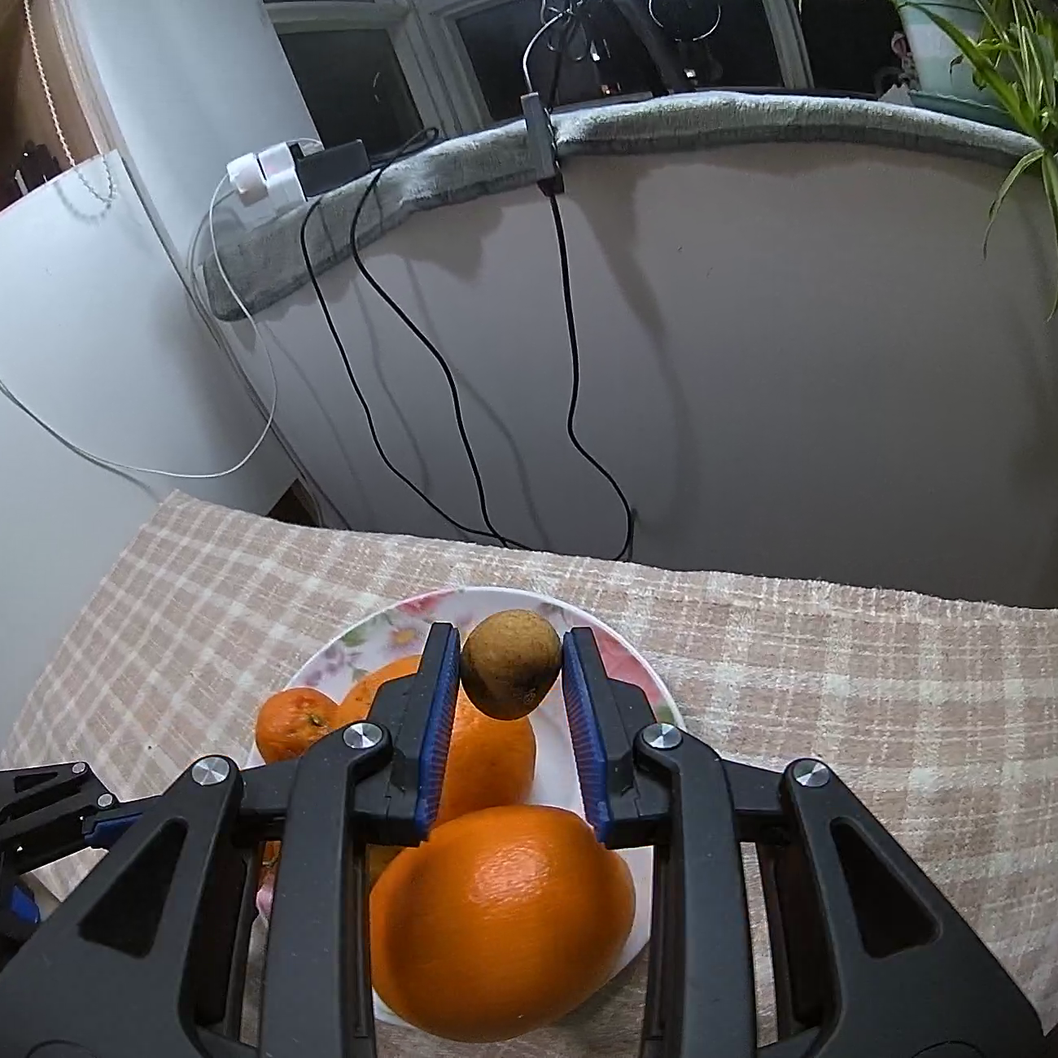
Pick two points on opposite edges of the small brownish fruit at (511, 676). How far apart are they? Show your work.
Real size ~ 2.8 cm
Edge pixels: (511, 609), (511, 720)
Apparent size = 720 - 609 = 111 px
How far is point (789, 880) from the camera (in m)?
0.050
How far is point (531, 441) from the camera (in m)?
0.447
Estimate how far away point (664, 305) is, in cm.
30.1
